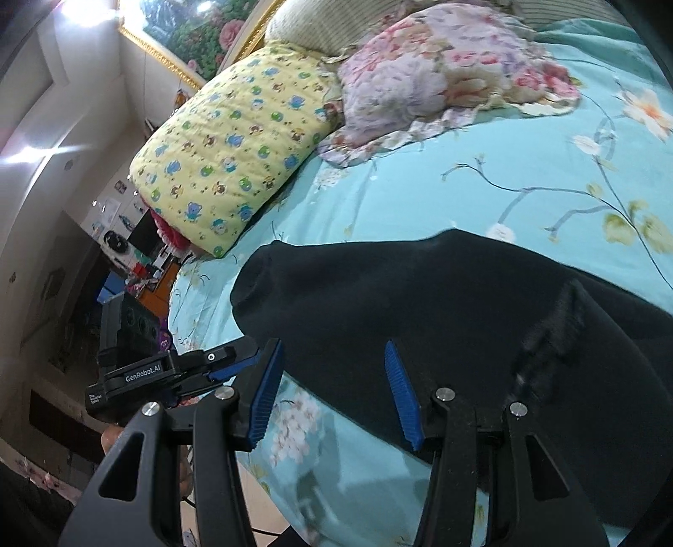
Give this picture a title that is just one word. Bedding
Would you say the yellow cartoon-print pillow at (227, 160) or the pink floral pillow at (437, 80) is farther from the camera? the yellow cartoon-print pillow
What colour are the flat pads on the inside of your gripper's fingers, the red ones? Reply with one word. Blue
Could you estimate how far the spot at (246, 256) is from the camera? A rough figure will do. about 46 centimetres
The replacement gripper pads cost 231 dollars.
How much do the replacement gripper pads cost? The replacement gripper pads cost 231 dollars.
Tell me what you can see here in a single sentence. A black piece of cloth lies on a bed with a light blue floral sheet and several patterned pillows, with black gripper fingers in the foreground and a room behind.
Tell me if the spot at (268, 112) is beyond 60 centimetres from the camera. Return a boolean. false
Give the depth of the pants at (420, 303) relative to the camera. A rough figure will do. about 19 centimetres
